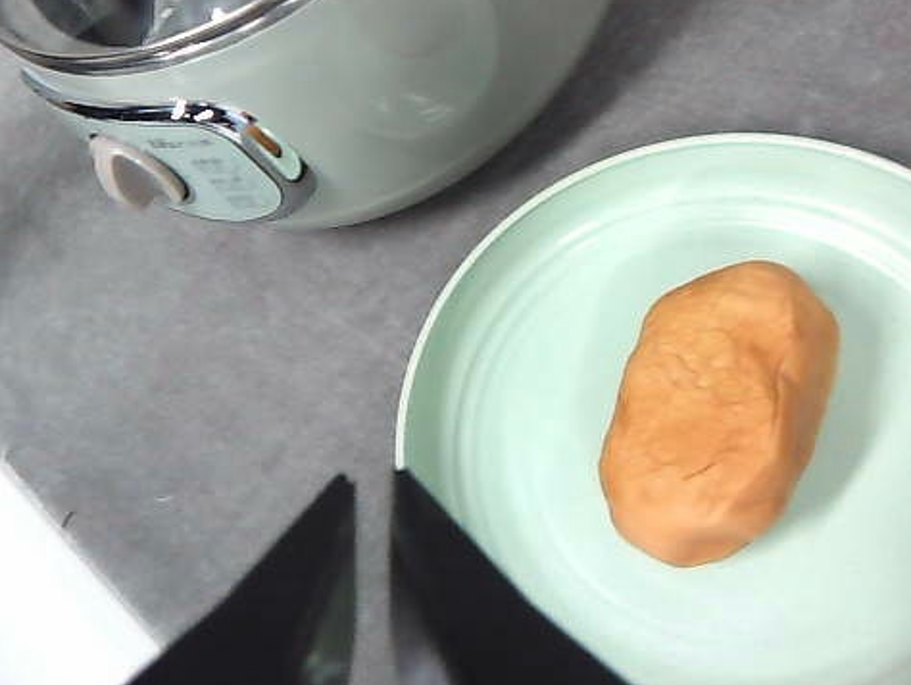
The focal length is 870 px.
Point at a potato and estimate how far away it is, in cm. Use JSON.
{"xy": [731, 368], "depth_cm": 23.3}
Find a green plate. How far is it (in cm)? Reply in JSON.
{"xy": [825, 634], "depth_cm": 24.8}
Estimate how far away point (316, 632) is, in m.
0.082
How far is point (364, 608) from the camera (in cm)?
31.6
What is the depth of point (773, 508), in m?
0.234
